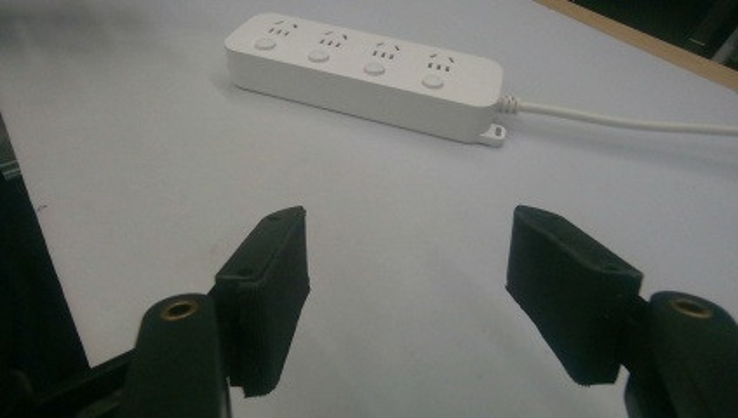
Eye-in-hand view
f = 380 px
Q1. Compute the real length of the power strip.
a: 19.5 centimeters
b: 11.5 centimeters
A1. a

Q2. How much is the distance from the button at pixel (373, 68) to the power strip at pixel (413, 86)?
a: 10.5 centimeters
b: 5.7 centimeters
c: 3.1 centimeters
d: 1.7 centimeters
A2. c

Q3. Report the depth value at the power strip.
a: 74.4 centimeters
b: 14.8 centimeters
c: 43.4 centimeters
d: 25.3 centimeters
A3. d

